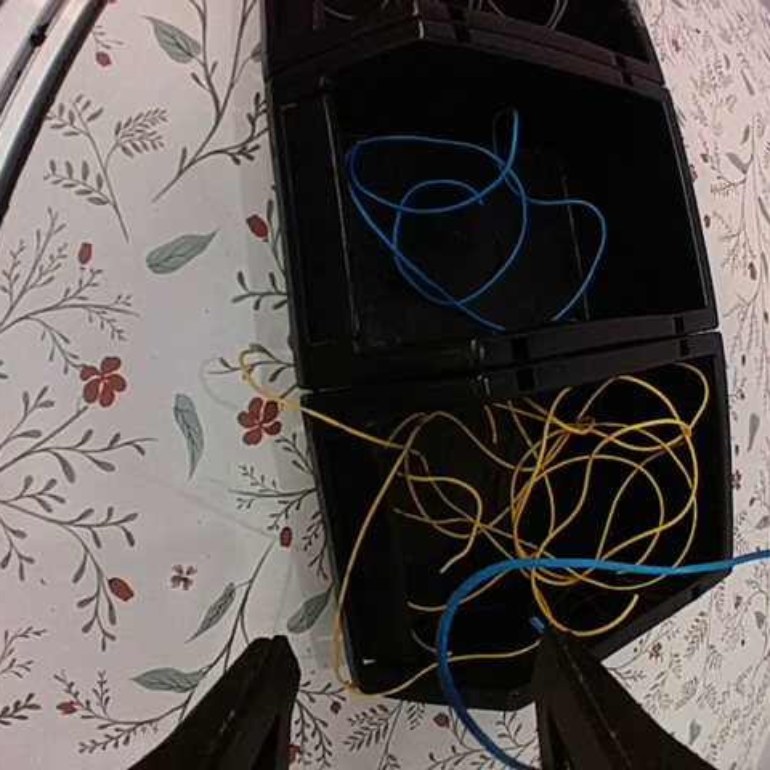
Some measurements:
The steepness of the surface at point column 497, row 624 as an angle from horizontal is 89°.
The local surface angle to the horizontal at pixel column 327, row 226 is 36°.
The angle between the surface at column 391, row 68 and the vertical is 2°.
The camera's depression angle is 66°.
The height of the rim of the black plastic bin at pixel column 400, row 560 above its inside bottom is 7.6 cm.
